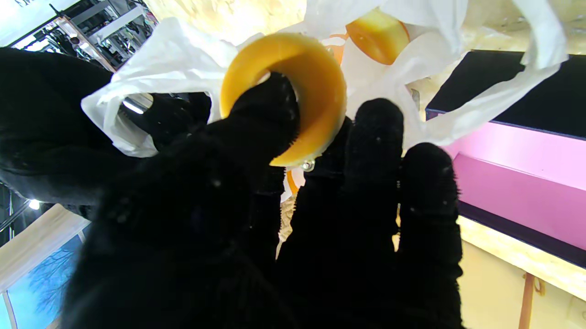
camera-to-surface at (401,207) distance: 0.112 m.
camera-to-surface at (438,220) distance: 0.104 m.
camera-to-surface at (64,225) distance: 0.810 m.
camera-to-surface at (371,107) distance: 0.102 m.
